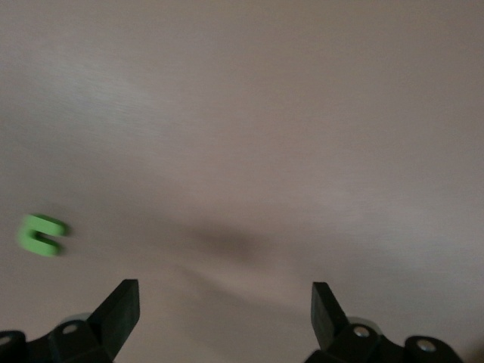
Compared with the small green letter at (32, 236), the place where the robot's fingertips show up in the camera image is lower.
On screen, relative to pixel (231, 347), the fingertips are higher.
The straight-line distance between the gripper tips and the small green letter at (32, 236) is 5.5 inches.
